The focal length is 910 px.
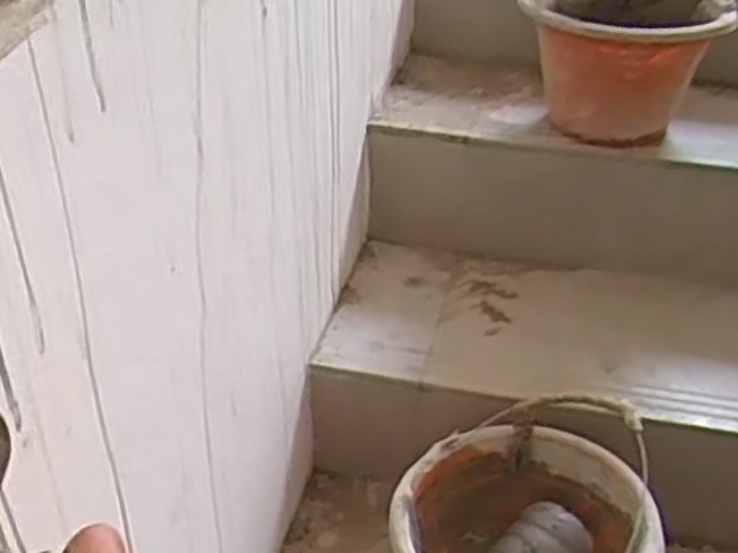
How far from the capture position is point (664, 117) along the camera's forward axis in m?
1.08

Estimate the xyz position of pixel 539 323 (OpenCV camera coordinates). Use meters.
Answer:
(0.236, 0.064, 1.261)

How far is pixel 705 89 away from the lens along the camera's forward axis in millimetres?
1306

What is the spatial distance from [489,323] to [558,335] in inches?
6.78

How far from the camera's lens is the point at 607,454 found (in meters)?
0.94

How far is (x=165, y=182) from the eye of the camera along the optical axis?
61.1cm

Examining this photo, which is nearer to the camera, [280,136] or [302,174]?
[280,136]

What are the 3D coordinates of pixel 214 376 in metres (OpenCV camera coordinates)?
(-0.127, 0.083, 0.757)

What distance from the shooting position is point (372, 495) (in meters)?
1.11

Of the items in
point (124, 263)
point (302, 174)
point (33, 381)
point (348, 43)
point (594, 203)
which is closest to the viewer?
point (33, 381)

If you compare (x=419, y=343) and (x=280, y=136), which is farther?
(x=419, y=343)

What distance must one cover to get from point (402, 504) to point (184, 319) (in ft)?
1.09

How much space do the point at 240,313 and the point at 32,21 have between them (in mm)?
391

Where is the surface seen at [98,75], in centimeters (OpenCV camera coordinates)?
(-15.0, -11.2, 51.0)

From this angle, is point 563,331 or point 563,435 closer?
point 563,435

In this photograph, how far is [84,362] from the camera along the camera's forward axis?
54.2 centimetres

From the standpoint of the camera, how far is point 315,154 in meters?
0.95

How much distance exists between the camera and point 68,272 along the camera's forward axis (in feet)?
1.67

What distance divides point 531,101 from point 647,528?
0.60 metres

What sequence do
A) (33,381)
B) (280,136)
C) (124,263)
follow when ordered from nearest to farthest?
(33,381)
(124,263)
(280,136)

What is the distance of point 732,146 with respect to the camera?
1267 mm

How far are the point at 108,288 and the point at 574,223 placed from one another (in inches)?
33.42

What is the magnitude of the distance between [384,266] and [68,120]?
75.6 cm
